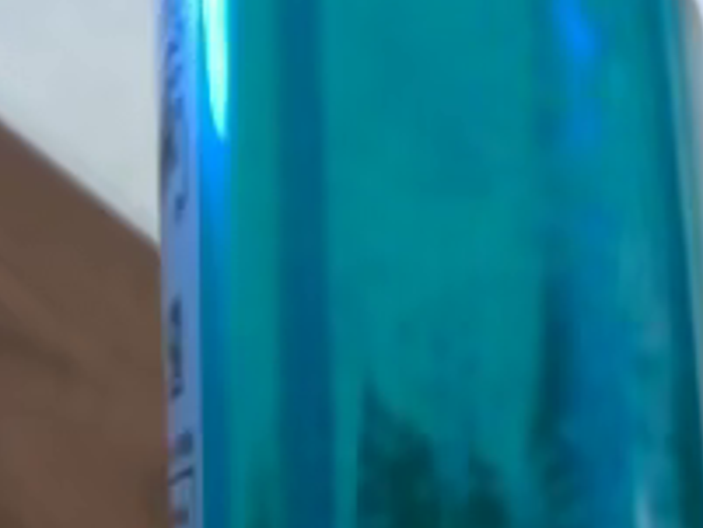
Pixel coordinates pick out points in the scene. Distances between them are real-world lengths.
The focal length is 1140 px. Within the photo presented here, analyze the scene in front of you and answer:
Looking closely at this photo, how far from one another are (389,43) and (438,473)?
24 millimetres

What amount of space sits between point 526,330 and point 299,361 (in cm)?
1.3

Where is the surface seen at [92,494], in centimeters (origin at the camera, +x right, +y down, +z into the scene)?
(-7.2, 6.5, 32.8)

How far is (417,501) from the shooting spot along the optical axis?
6.1cm

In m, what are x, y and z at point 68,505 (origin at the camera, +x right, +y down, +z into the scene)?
(-0.076, 0.066, 0.319)

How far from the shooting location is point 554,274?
6.3 centimetres

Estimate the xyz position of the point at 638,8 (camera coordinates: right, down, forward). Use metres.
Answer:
(0.017, -0.015, 0.065)

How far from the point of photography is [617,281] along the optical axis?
0.207 feet

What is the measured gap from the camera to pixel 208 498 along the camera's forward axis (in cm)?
6.5

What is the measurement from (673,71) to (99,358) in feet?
1.012

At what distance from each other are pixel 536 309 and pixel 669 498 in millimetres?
13

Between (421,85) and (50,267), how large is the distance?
305 mm

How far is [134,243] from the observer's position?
396 mm

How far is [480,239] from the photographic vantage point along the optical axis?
0.208ft

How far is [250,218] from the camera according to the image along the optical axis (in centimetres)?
6.5

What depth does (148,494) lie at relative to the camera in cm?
34.9

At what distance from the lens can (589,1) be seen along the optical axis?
2.56 inches

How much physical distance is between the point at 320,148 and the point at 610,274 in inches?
0.70
